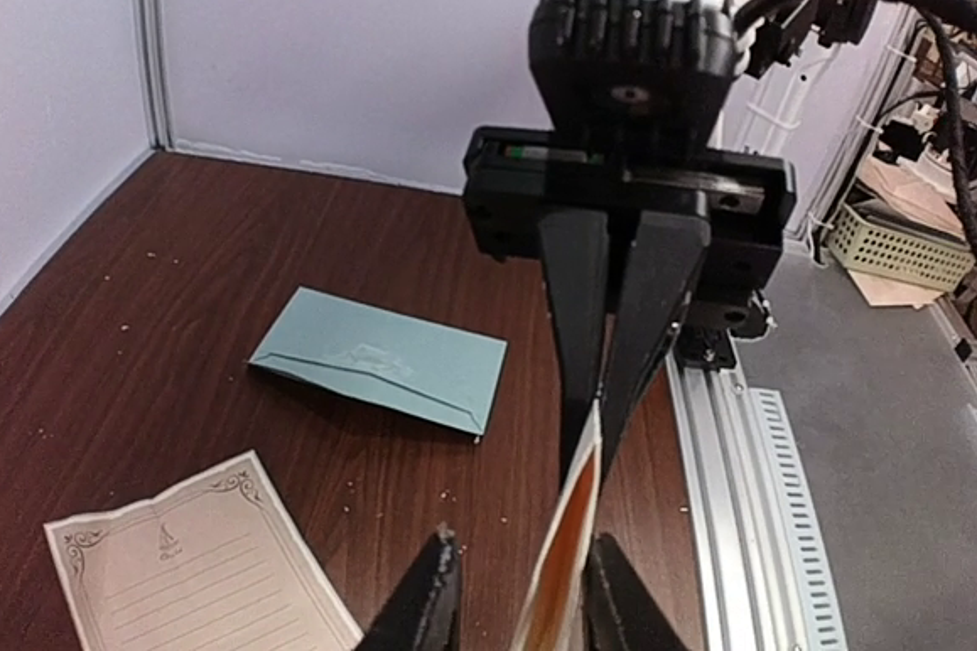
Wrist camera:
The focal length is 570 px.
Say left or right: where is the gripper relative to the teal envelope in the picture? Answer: right
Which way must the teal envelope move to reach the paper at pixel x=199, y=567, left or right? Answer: left
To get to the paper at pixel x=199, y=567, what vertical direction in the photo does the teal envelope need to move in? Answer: down
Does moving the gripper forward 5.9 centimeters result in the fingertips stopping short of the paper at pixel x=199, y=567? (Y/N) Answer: Y
